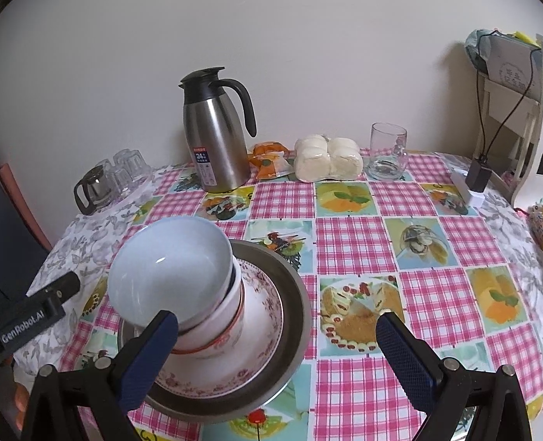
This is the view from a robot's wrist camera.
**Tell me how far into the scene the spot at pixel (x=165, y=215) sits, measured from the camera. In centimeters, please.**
49.6

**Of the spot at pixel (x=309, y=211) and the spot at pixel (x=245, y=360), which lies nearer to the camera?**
spot at pixel (x=245, y=360)

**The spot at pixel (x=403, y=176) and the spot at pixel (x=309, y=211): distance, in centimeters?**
26.7

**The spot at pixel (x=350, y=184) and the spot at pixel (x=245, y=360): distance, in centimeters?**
40.2

